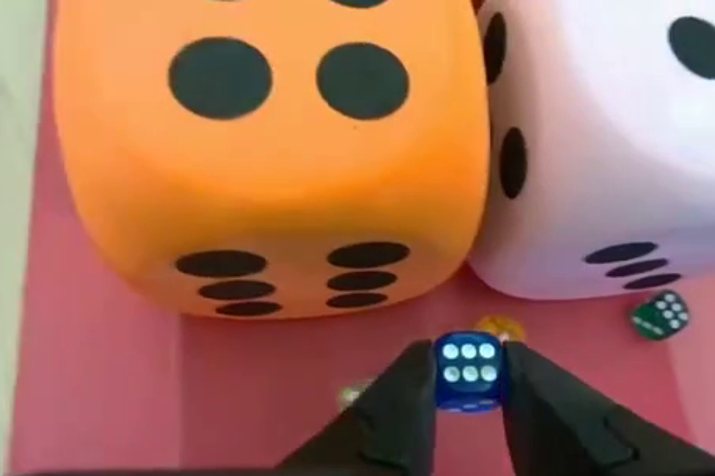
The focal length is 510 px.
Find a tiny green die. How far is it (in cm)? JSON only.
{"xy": [659, 316], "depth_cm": 17.6}
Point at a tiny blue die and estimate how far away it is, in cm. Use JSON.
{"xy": [469, 361], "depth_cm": 9.9}
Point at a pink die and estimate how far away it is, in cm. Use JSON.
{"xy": [647, 139], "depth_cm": 10.9}
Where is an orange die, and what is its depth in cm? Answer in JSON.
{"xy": [280, 147], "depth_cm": 8.8}
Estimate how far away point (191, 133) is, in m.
0.086
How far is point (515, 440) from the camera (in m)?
0.094
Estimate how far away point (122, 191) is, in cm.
8.7
